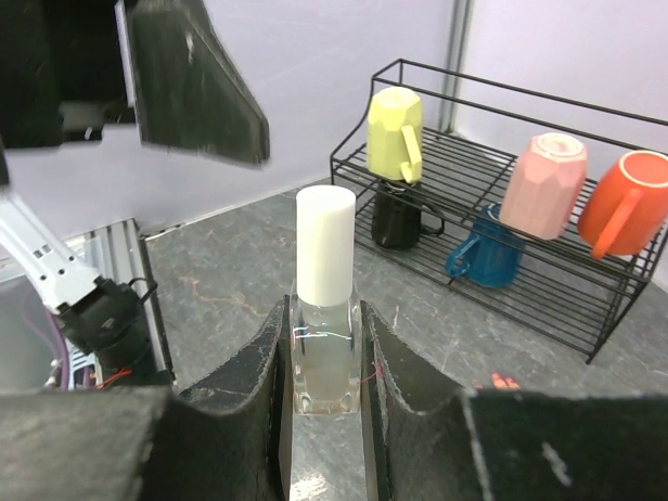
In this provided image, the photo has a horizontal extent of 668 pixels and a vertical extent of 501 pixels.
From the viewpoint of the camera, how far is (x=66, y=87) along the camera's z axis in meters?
0.157

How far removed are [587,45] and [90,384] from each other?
2.903ft

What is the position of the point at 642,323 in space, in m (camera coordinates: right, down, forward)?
(0.440, 0.104, 0.595)

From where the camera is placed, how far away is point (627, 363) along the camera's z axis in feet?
1.821

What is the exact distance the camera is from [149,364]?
1.924 ft

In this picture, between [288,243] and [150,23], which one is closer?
[150,23]

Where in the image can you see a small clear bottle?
[324,356]

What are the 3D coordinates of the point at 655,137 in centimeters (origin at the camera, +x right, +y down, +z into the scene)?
(45.9, -16.2, 59.8)

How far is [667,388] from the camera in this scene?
0.529 meters

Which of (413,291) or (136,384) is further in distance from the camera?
(413,291)

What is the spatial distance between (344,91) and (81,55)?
740mm

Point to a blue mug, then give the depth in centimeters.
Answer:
(489, 248), 59.6 centimeters

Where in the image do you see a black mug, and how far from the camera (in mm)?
(400, 220), 665 mm

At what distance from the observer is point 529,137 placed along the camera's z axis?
803mm

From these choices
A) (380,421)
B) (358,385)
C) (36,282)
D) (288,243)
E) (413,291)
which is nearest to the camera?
(380,421)

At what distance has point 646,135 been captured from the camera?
0.608 meters

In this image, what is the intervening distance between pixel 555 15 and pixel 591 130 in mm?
192

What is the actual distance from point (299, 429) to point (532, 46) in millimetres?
726

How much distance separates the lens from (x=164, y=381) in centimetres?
57.6

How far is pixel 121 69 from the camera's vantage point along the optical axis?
0.556ft

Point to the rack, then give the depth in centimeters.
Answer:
(598, 309), 61.4 centimeters
